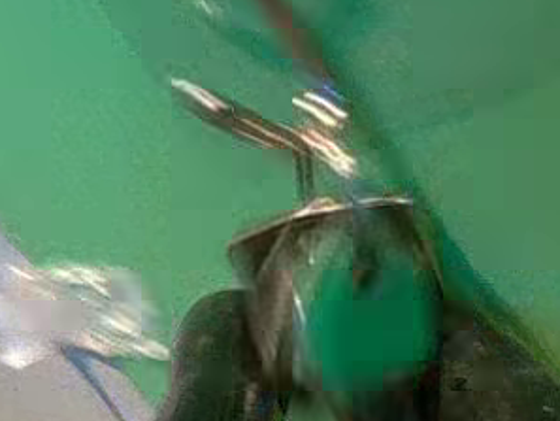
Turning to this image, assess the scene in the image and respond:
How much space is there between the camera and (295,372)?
8.3 cm

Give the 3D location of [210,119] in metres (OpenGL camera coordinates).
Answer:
(-0.009, 0.012, -0.103)

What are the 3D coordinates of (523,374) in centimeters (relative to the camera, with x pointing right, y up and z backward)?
(2.4, -1.6, -7.5)

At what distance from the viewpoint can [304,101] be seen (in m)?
0.093

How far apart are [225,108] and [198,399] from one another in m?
0.041

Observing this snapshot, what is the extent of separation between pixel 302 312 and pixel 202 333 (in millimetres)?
11

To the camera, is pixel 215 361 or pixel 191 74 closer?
pixel 215 361

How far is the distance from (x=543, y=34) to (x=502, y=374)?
33mm

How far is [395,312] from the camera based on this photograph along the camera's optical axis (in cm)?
8.4

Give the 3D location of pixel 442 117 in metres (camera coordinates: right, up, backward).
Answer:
(0.018, 0.010, -0.084)

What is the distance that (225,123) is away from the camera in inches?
4.00

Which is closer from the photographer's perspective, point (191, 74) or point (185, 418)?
point (185, 418)

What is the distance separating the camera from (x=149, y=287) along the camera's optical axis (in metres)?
0.140

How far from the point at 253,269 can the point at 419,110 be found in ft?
0.085

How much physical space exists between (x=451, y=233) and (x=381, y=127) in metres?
0.015

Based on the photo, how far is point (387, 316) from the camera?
84 millimetres

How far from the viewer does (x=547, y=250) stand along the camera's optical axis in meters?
0.086

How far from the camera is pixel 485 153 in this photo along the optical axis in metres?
0.084

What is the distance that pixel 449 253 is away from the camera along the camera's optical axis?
0.094 meters

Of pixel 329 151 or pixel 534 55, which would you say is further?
pixel 329 151
